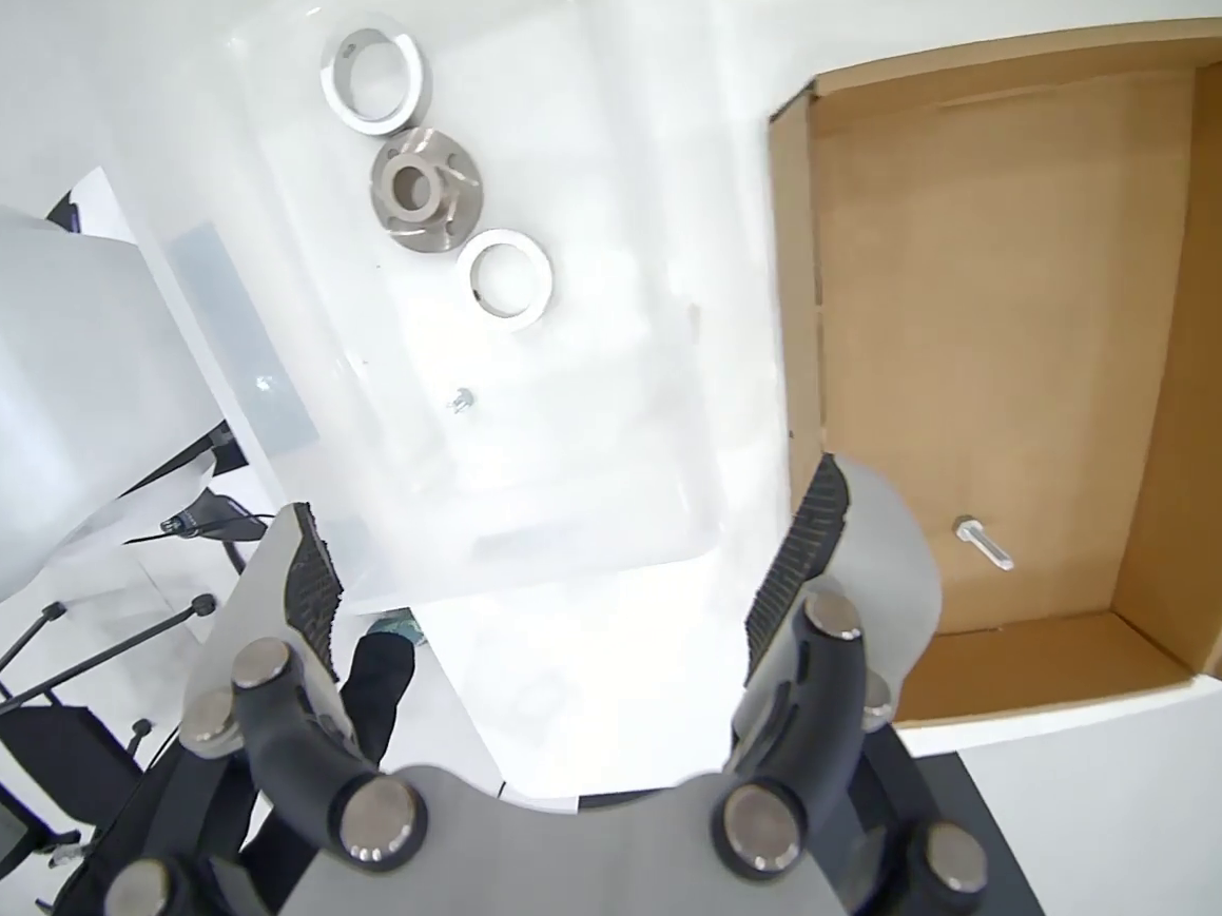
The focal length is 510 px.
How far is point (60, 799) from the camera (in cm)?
124.0
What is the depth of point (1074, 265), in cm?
22.8
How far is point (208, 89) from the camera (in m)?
0.25
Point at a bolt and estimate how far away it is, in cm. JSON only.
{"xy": [986, 547], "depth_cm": 27.3}
